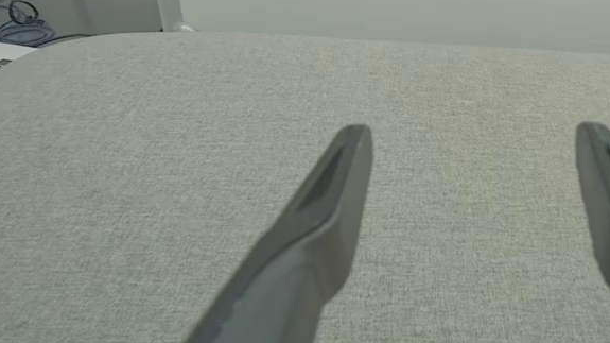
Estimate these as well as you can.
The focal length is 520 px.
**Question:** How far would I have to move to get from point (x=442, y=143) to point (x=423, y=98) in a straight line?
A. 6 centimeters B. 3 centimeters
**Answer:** A. 6 centimeters

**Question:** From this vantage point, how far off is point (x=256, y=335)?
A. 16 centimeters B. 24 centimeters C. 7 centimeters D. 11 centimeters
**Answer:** C. 7 centimeters

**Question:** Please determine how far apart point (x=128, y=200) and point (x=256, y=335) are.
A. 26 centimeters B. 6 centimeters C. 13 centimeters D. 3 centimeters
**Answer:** A. 26 centimeters

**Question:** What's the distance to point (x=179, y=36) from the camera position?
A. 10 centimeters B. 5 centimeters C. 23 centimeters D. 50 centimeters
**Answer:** D. 50 centimeters

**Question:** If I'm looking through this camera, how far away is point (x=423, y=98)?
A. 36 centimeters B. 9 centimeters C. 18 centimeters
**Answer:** A. 36 centimeters

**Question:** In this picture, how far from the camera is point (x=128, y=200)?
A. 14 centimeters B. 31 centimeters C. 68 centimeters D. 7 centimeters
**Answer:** B. 31 centimeters

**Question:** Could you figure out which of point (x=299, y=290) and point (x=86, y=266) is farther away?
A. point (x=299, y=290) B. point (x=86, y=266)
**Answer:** B. point (x=86, y=266)

